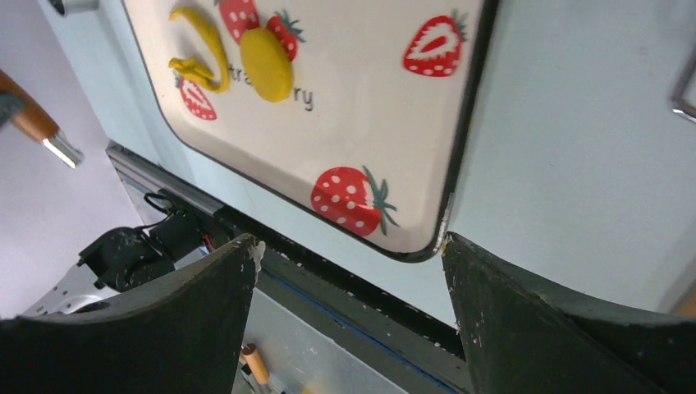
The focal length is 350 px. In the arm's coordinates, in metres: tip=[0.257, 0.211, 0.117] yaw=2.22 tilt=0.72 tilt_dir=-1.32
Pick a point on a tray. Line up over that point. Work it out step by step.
Tray: at (351, 148)
Where the gripper would land: (445, 159)
Offset right in the image ≈ -0.078 m
Offset up in the image ≈ -0.023 m (measured parallel to the ground, though from here the point appears above the landing spot)
Image right, in the arm's axes = (cos(yaw), sin(yaw)) = (cos(2.22), sin(2.22)) = (-0.605, 0.797)
Image up, in the arm's axes = (-sin(yaw), cos(yaw)) = (-0.797, -0.605)
Move = offset right × image right + offset up × image up = -0.078 × (-0.605, 0.797) + (-0.023) × (-0.797, -0.605) = (0.066, -0.048) m
Target = tip + move = (0.257, 0.211) + (0.066, -0.048) = (0.323, 0.163) m
Length of the move = √(0.066² + (-0.048)²) = 0.082 m
Lined up already (within 0.02 m)? 0.082 ≥ 0.02, so no
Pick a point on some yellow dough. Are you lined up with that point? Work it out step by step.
Yellow dough: at (264, 57)
Where the gripper would land: (445, 159)
Offset right in the image ≈ -0.147 m
Offset up in the image ≈ 0.034 m
Image right, in the arm's axes = (cos(yaw), sin(yaw)) = (cos(2.22), sin(2.22)) = (-0.605, 0.797)
Image up, in the arm's axes = (-sin(yaw), cos(yaw)) = (-0.797, -0.605)
Move = offset right × image right + offset up × image up = -0.147 × (-0.605, 0.797) + 0.034 × (-0.797, -0.605) = (0.062, -0.138) m
Target = tip + move = (0.257, 0.211) + (0.062, -0.138) = (0.319, 0.073) m
Length of the move = √(0.062² + (-0.138)²) = 0.151 m
Lined up (within 0.02 m)? 0.151 ≥ 0.02, so no
